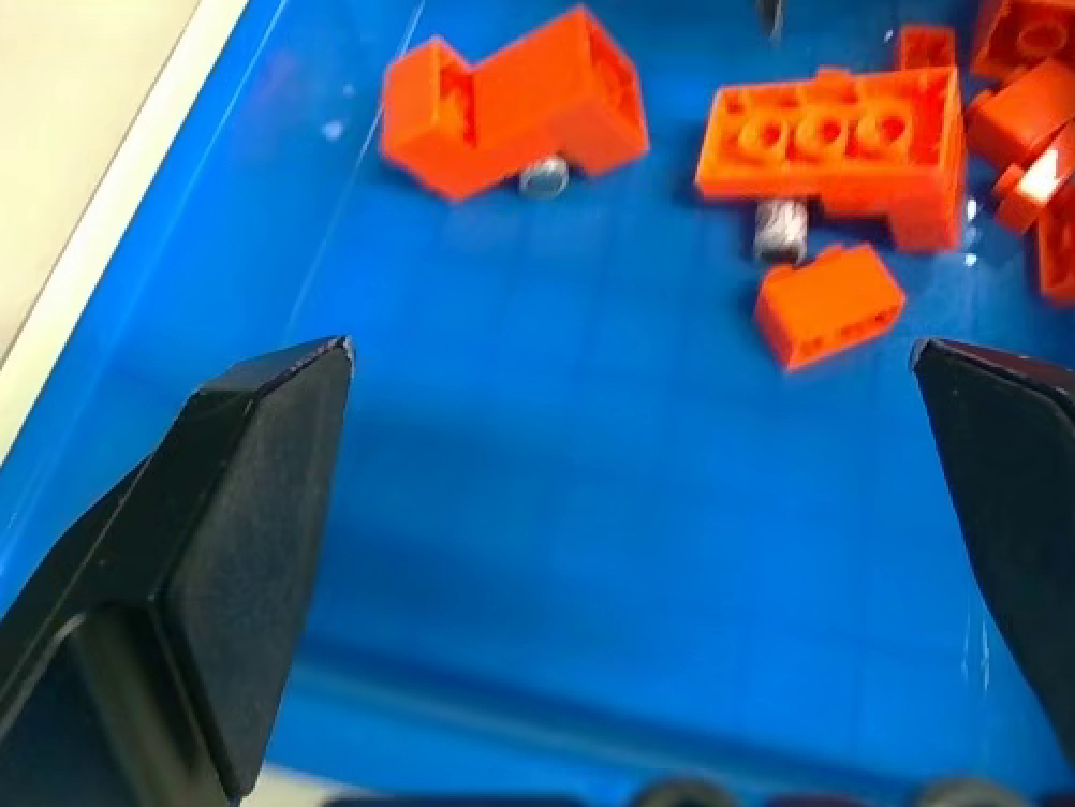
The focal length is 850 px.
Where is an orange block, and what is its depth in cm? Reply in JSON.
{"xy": [831, 305], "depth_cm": 19.8}
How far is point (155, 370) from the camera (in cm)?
17.1
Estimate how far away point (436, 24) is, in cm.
26.8
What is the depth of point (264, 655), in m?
0.075
